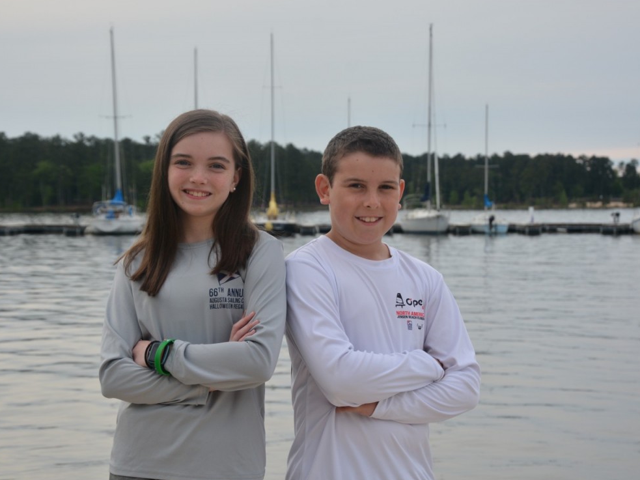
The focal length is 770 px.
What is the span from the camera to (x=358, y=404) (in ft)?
9.04

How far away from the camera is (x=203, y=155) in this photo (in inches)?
116

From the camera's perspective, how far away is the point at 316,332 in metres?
2.77

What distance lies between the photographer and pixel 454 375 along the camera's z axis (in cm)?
291

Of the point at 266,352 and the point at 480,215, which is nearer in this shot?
the point at 266,352

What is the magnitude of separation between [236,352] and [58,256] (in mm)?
31840

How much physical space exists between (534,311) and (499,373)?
702 cm

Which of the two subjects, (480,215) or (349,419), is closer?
(349,419)

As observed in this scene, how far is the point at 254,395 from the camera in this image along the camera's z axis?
2.90 metres

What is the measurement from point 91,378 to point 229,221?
7.21 metres

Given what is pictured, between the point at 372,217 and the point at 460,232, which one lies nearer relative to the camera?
the point at 372,217

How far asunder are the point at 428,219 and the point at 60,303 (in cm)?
3550

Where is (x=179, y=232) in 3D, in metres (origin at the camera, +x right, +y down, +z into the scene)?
(-0.55, -0.03, 2.99)

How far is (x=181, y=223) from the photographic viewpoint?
9.87 ft

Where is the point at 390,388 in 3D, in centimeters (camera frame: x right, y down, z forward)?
(25, 53, 275)

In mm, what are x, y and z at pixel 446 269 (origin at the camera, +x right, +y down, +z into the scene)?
(4580, 1063, 27836)

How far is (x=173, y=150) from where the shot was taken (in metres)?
2.98

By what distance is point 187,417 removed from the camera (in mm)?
2760

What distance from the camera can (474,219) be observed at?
2198 inches

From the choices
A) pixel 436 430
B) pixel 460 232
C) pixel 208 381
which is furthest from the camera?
pixel 460 232

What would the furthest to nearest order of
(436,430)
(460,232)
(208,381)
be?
(460,232)
(436,430)
(208,381)

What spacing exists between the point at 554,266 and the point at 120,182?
29.0m

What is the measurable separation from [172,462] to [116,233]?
47.4 m
